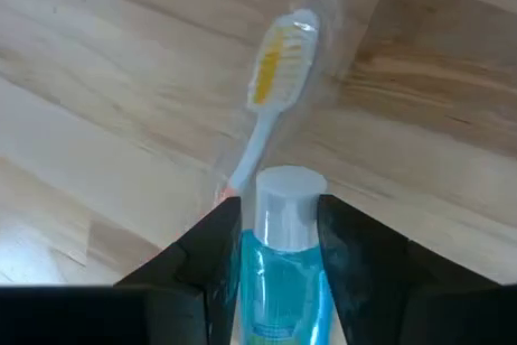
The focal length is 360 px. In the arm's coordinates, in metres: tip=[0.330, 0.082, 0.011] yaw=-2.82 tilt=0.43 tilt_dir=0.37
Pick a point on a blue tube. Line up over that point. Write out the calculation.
Blue tube: pixel (279, 267)
Spot straight below the gripper: (283, 210)
Error right in the picture ≈ 0.000 m
Error up in the picture ≈ -0.020 m
Picture right, in the arm's axes = (cos(yaw), sin(yaw)) = (cos(-2.82), sin(-2.82)) = (-0.949, -0.316)
Picture up, in the arm's axes = (-sin(yaw), cos(yaw)) = (0.316, -0.949)
Move = error right × picture right + error up × picture up = 0.000 × (-0.949, -0.316) + (-0.020) × (0.316, -0.949) = (-0.006, 0.019) m
New position = tip + move = (0.330, 0.082) + (-0.006, 0.019) = (0.324, 0.101) m
Length of the move = √((-0.006)² + 0.019²) = 0.01992 m
Lined up already (within 0.02 m)? 0.01992 < 0.02, so yes
